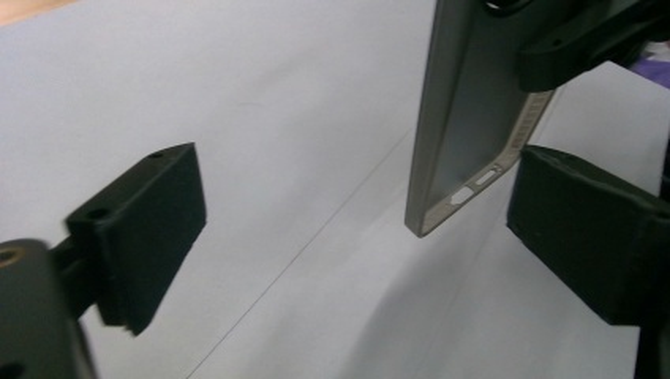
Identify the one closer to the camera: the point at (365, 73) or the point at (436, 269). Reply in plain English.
Checking the point at (365, 73) against the point at (436, 269), the one with less depth is the point at (436, 269).
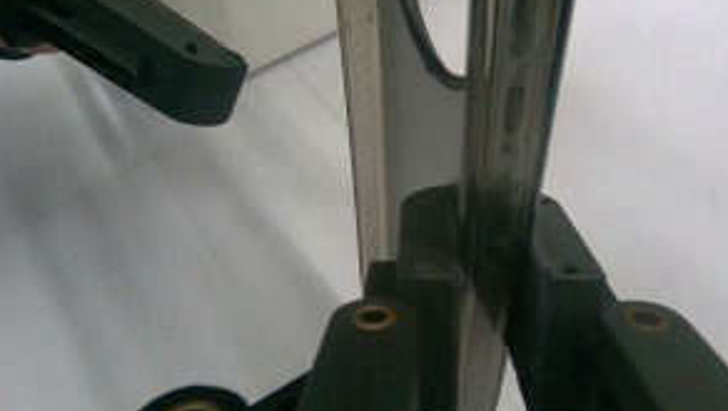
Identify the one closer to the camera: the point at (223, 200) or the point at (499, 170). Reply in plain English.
Checking the point at (223, 200) against the point at (499, 170), the one with less depth is the point at (499, 170).
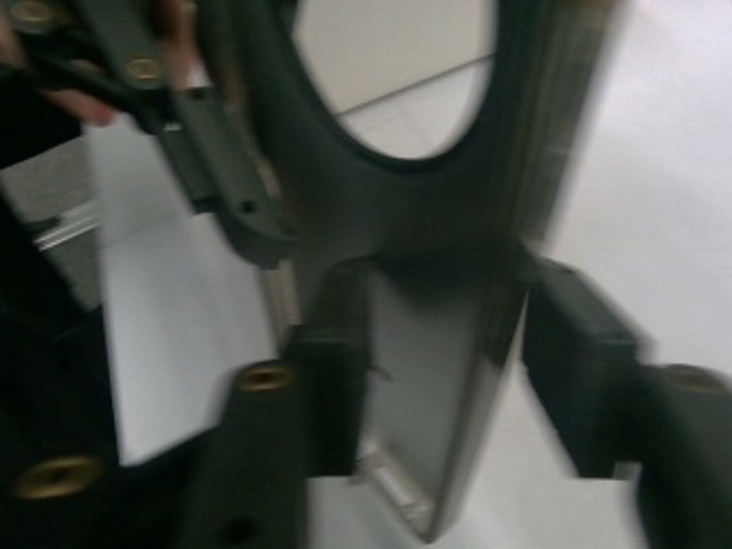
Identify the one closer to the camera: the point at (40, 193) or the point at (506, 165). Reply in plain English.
Checking the point at (40, 193) against the point at (506, 165), the one with less depth is the point at (506, 165).
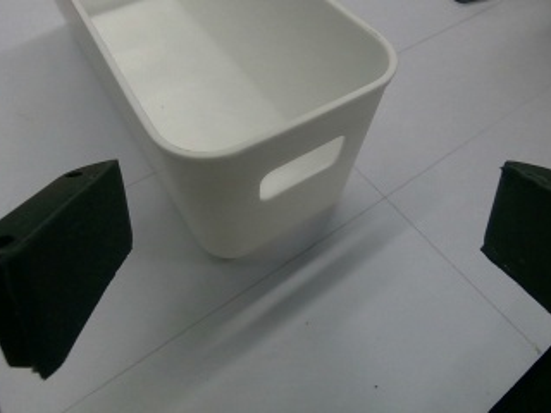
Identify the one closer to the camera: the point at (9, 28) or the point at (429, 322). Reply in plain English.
Checking the point at (9, 28) against the point at (429, 322), the one with less depth is the point at (429, 322).
